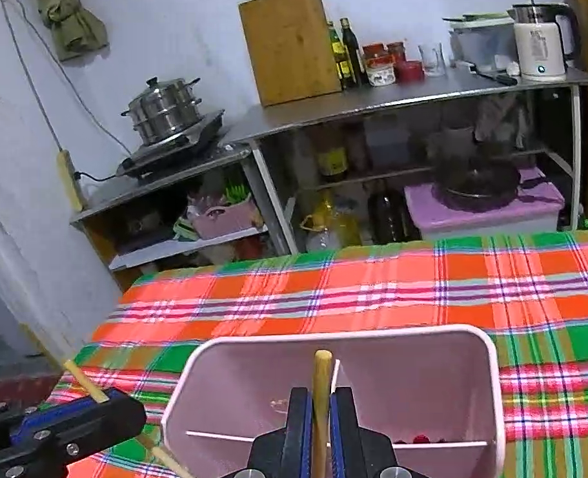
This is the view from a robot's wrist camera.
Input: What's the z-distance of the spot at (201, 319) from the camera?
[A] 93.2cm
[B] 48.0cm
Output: B
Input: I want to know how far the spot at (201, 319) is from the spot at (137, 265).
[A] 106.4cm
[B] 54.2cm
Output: A
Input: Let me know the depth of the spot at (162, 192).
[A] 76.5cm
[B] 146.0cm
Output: B
